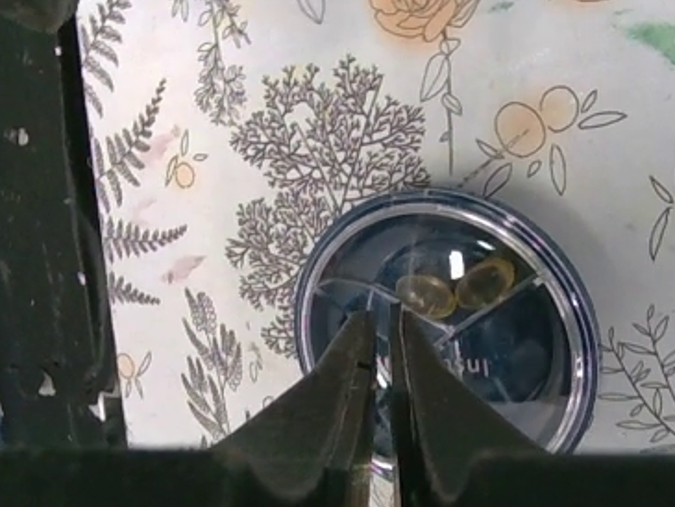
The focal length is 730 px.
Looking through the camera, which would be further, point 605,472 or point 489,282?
point 489,282

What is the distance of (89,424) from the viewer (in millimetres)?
271

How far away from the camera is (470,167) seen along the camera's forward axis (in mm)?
170

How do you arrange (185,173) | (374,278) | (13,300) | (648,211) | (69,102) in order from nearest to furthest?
(648,211) < (374,278) < (185,173) < (69,102) < (13,300)

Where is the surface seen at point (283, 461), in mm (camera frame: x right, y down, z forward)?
(-5, 21, 76)

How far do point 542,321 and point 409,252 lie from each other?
0.114 feet

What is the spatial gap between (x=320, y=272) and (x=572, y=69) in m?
0.08

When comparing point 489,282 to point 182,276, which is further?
point 182,276

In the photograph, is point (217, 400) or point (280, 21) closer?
point (280, 21)

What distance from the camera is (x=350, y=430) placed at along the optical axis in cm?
8.8

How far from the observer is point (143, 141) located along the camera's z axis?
0.22 metres

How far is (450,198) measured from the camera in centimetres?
16.3

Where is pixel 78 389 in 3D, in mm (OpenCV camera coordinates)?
(-93, 49, 269)

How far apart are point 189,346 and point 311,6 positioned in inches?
4.36

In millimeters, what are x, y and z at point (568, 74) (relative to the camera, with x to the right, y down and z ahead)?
(50, -39, 153)

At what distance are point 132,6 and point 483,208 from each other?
12.2 cm

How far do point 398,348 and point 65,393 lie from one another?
191 millimetres

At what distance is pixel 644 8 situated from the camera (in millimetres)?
143

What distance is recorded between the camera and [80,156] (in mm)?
243

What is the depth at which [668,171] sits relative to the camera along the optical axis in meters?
0.15

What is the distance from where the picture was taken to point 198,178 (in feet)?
0.70

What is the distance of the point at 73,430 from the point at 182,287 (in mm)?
89

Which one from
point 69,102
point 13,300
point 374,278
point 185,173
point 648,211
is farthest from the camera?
point 13,300
